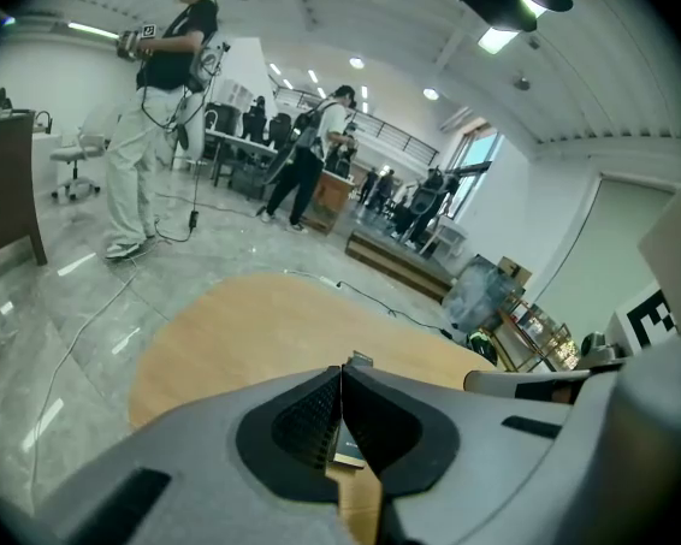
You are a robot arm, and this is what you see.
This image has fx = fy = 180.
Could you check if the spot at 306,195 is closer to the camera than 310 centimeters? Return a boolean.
True
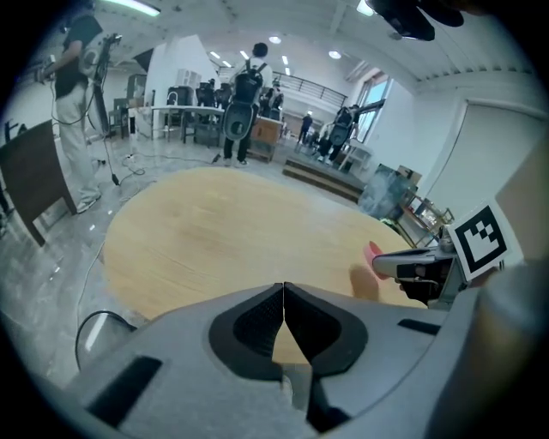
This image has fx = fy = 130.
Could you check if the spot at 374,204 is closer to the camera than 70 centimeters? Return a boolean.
False
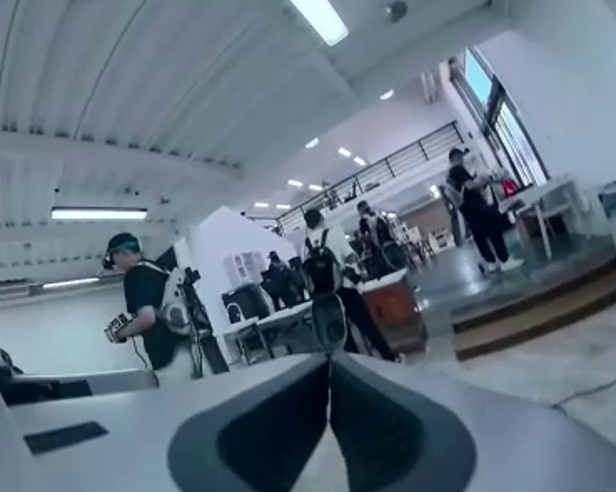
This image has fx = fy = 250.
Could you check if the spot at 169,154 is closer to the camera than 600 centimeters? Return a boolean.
True
